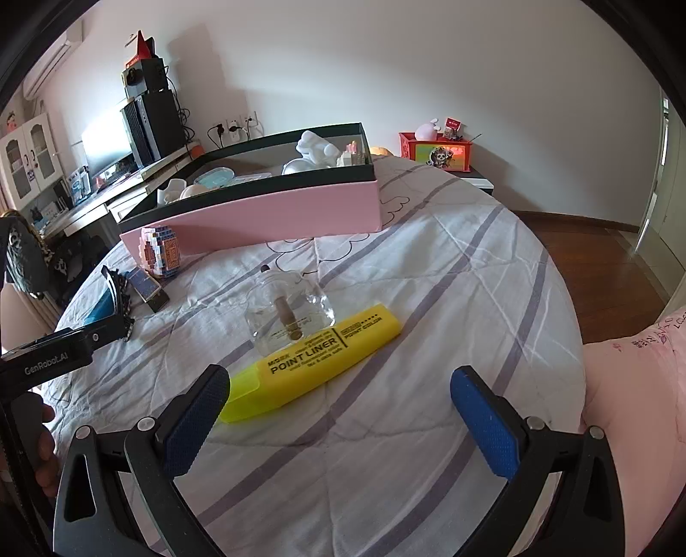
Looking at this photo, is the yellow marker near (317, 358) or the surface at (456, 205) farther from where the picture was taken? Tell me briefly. I think the surface at (456, 205).
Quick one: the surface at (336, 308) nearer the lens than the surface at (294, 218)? yes
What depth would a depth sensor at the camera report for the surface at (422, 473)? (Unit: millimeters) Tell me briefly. Roughly 84 millimeters from the viewpoint.
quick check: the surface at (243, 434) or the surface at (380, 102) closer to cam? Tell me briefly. The surface at (243, 434) is closest.
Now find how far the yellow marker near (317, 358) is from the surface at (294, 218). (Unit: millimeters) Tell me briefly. roughly 130 millimeters
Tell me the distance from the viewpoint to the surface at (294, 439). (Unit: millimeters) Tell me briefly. Maybe 104 millimeters.
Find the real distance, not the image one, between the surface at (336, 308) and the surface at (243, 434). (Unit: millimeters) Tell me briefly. Somewhere around 88 millimeters.
